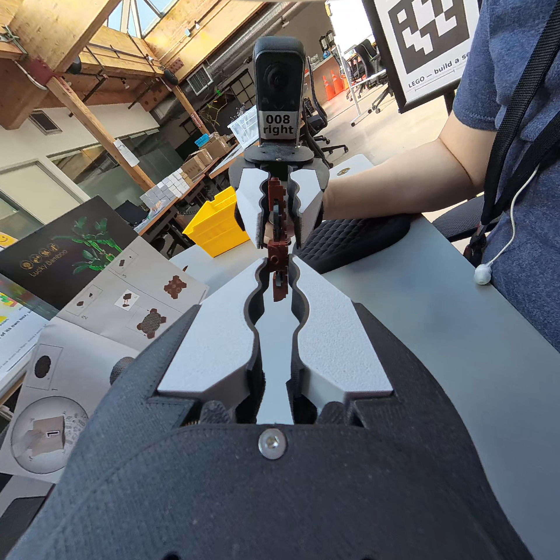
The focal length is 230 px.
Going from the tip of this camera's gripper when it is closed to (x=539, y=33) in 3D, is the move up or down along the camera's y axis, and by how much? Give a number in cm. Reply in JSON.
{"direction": "up", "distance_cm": 14.7}

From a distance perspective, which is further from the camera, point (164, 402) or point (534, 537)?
point (534, 537)

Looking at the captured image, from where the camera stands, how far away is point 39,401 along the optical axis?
0.978ft

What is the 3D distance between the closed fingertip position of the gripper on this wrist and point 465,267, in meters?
0.214

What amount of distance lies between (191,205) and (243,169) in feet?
15.673

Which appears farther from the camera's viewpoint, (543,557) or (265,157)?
(265,157)

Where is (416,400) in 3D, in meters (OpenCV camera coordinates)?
(0.036, 0.032, 0.062)

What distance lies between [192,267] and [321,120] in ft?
9.510

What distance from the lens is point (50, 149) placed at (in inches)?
171.98

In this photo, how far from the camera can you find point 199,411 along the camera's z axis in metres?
0.062

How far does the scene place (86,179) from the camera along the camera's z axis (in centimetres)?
483.9

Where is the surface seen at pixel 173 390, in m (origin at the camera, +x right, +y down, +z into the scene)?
(-0.029, 0.031, 0.065)

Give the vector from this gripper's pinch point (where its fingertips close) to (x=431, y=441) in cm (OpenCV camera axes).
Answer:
(3.5, 5.1, -9.9)

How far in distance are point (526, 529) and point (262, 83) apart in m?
0.348

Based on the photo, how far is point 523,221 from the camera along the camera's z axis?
18.0cm

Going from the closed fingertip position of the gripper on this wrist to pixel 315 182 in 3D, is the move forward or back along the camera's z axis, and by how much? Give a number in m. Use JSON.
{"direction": "forward", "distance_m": 0.054}

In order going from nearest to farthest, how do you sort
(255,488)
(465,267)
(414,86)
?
1. (255,488)
2. (465,267)
3. (414,86)

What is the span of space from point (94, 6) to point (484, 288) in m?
5.131

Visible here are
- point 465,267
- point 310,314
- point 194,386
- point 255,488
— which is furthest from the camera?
point 465,267

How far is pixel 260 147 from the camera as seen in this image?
0.829 ft

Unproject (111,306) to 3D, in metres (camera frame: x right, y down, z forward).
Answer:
(-0.272, 0.042, 0.380)

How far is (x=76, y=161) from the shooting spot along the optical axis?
478.7cm

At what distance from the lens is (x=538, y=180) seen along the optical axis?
0.161 metres

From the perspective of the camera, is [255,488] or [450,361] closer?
[255,488]

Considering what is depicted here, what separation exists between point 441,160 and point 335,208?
145 millimetres

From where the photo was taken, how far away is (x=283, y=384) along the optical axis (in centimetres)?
25.8

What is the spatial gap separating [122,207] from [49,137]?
8.562ft
